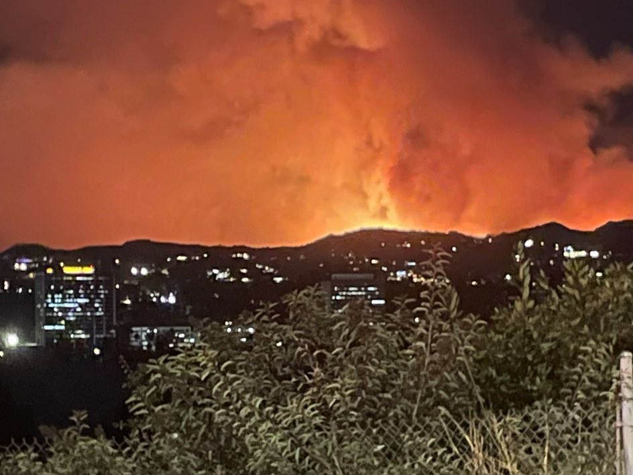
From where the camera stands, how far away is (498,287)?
1262 cm

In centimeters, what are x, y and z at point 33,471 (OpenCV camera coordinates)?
(-185, 153, 1046)

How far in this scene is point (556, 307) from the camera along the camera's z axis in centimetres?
1191

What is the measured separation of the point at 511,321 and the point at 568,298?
454 mm

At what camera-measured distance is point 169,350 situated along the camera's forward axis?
11720 mm

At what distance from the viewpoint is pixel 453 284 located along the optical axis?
11.4 m

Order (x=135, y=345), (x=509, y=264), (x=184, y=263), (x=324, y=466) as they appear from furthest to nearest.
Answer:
1. (x=184, y=263)
2. (x=135, y=345)
3. (x=509, y=264)
4. (x=324, y=466)

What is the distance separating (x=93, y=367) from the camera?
41351mm

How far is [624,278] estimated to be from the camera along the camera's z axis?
11.9m

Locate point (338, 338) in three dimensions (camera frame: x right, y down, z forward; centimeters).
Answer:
(15, 69, 1097)

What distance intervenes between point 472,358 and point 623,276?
1.35 metres

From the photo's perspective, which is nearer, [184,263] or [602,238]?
[602,238]

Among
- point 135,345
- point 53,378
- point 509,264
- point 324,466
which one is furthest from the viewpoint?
point 53,378

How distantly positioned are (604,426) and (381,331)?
177 cm

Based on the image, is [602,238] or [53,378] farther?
[53,378]

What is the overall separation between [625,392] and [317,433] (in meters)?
2.16

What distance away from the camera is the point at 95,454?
10.6 m

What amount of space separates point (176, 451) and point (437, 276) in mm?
2217

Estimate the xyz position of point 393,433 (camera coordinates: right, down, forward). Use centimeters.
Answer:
(51, 128, 1049)

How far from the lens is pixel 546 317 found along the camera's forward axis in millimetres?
11863

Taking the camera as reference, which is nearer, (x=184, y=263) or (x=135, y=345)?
(x=135, y=345)

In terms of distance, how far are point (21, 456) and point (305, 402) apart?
1897mm

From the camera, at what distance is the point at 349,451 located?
10104mm
